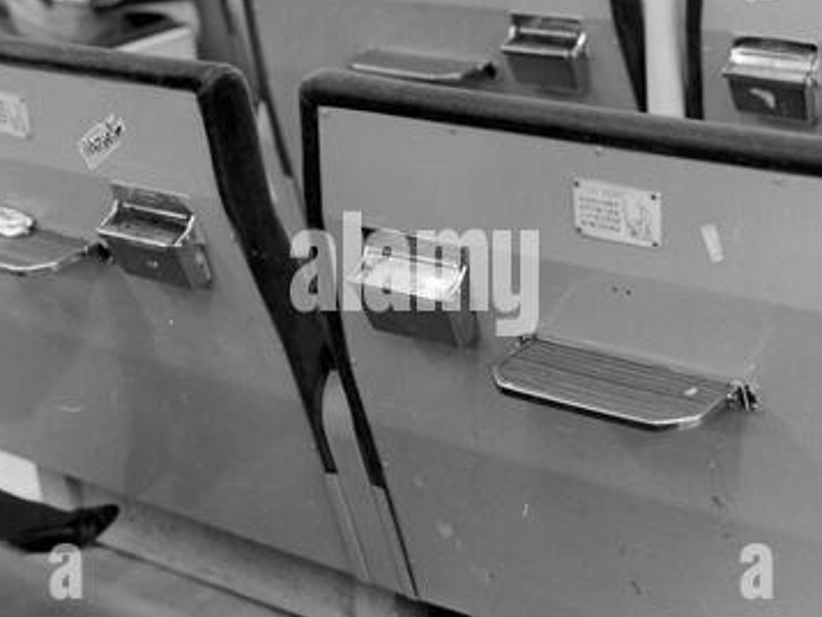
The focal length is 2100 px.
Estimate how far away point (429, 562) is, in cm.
193.5
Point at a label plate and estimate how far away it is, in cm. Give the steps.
Position in the image: (618, 212)
Endpoints: (574, 199), (661, 229)
Apparent size = √((661 - 574)² + (229 - 199)²) = 92 px
True size ≈ 6.8 cm
Depth = focal length × true size / apparent size = 2100 × 6.8 / 92 = 155.2 cm
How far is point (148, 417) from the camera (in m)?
2.026
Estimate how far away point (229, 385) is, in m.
1.901
